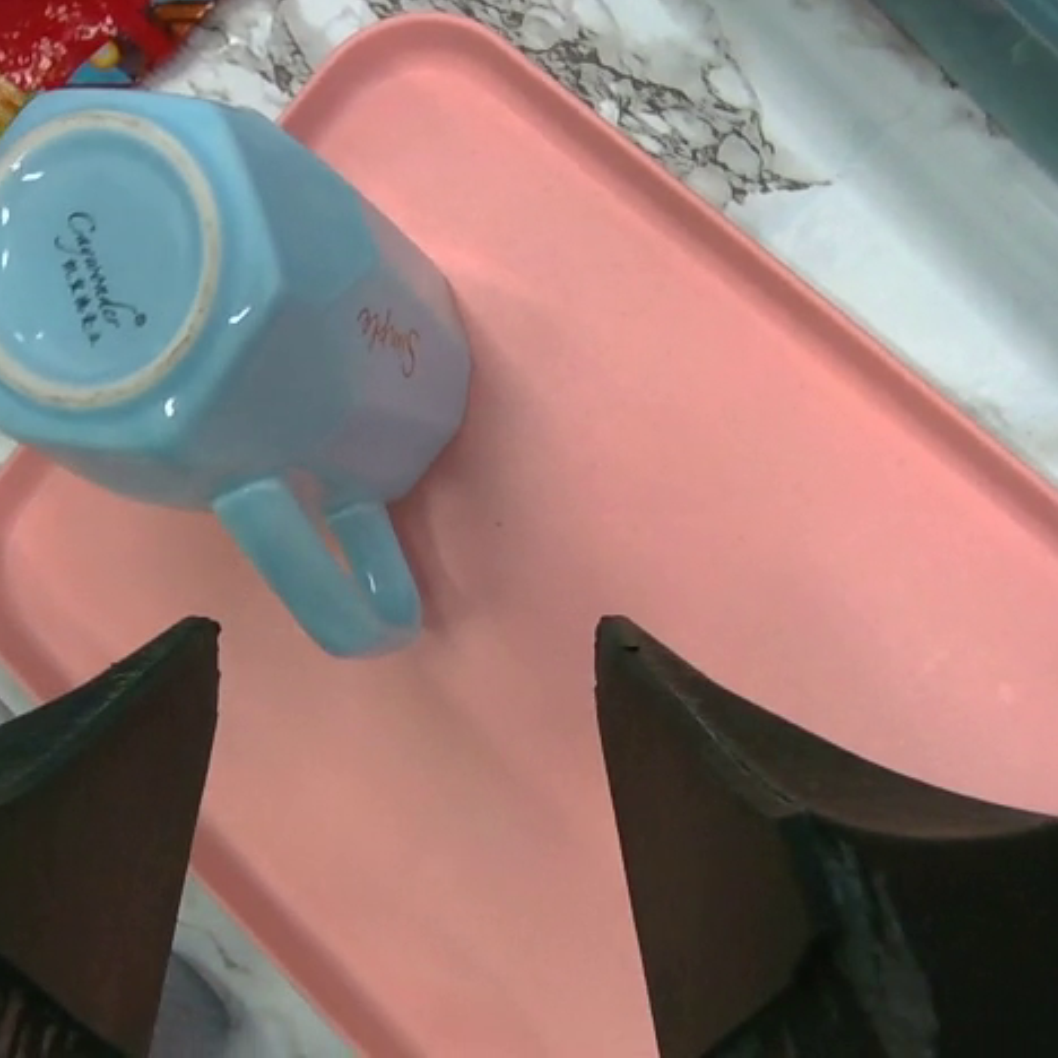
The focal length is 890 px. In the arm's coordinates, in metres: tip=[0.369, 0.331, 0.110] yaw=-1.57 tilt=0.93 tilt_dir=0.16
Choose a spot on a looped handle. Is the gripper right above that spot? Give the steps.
Looped handle: pixel (328, 573)
Spot straight below the gripper: (487, 609)
Offset right in the image ≈ -0.020 m
Offset up in the image ≈ 0.010 m
Image right, in the arm's axes = (cos(yaw), sin(yaw)) = (cos(-1.57), sin(-1.57)) = (0.001, -1.000)
Image up, in the arm's axes = (-sin(yaw), cos(yaw)) = (1.000, 0.001)
Move = offset right × image right + offset up × image up = -0.020 × (0.001, -1.000) + 0.010 × (1.000, 0.001) = (0.010, 0.020) m
Goal = tip + move = (0.369, 0.331) + (0.010, 0.020) = (0.379, 0.351) m
Length of the move = √(0.010² + 0.020²) = 0.022 m
Lined up (within 0.02 m)? 0.022 ≥ 0.02, so no
